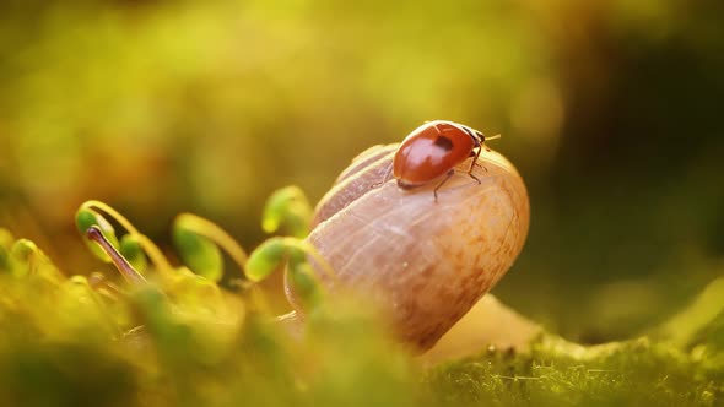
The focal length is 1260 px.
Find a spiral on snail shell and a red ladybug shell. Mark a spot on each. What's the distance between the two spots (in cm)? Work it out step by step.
Spiral on snail shell: pixel (420, 240), depth ≈ 7.7 cm
Red ladybug shell: pixel (433, 152), depth ≈ 7.8 cm
Offset in the image plane ≈ 0.6 cm
Depth offset = 7.8 − 7.7 = 0.1 cm
Distance = √(offset in the image plane² + depth offset²) = √(0.6² + 0.1²) = 0.6 cm
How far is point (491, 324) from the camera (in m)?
0.092
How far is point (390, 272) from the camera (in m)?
0.077
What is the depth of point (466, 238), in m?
0.077
